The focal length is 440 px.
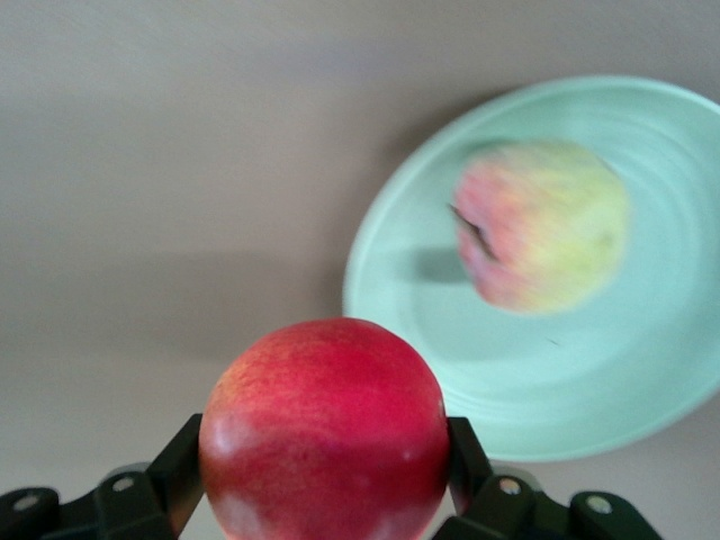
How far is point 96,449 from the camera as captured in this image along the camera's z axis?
309 millimetres

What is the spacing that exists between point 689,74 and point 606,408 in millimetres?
193

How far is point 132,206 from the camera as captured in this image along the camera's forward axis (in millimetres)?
235

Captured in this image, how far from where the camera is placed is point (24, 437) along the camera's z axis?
304 millimetres

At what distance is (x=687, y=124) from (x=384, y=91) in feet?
0.475

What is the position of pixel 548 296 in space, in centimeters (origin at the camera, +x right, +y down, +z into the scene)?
(7.8, 1.0, 18.2)

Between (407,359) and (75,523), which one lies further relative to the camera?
(407,359)

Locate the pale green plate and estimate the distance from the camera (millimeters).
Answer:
[630,384], 269 millimeters

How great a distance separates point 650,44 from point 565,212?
0.107 metres

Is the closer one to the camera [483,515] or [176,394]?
[483,515]

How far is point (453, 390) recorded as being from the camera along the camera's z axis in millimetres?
274

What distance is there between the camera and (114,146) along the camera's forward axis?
222 mm

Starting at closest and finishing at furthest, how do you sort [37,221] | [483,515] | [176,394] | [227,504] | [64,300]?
[483,515], [227,504], [37,221], [64,300], [176,394]

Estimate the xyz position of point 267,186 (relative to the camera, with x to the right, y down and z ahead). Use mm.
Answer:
(-51, -45, 230)

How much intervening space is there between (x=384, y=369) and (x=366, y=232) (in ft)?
0.339

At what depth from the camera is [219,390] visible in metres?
0.129

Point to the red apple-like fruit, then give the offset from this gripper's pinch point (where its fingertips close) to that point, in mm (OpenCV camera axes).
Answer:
[327, 440], offset (2, -16, -50)

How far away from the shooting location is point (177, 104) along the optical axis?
21.3 centimetres

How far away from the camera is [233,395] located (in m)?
0.124
